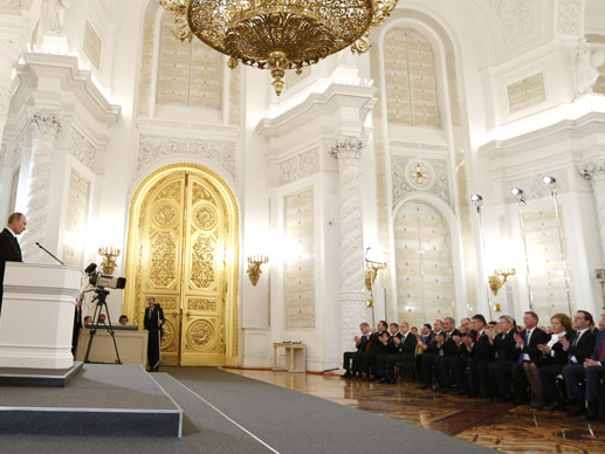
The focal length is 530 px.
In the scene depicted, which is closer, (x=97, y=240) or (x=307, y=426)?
(x=307, y=426)

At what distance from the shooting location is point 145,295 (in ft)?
37.9

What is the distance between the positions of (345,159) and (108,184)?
16.9ft

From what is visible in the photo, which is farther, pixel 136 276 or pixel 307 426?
pixel 136 276

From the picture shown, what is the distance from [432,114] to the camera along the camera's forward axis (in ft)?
44.8

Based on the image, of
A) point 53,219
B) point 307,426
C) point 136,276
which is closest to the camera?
point 307,426

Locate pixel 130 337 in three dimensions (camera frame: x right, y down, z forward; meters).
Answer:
(-2.89, 1.86, 8.99)

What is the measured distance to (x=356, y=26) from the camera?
613cm

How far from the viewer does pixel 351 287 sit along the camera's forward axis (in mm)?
10106

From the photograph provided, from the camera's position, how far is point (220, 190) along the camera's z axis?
40.7ft

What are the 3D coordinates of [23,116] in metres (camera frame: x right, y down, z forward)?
(-5.53, -2.20, 10.62)

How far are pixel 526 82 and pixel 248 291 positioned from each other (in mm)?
8468

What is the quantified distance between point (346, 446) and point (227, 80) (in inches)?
432

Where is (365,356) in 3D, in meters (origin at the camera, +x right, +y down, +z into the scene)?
(1.09, 2.22, 9.16)

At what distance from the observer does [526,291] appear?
12210 mm

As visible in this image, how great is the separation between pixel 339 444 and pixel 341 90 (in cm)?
822

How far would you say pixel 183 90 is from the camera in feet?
42.2

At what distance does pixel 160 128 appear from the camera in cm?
1222

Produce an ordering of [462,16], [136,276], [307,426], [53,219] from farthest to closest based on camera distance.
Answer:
[462,16]
[136,276]
[53,219]
[307,426]

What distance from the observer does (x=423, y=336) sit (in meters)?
9.03

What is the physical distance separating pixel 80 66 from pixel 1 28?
196 centimetres

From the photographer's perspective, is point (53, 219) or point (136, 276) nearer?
point (53, 219)

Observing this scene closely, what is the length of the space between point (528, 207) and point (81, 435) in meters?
11.7
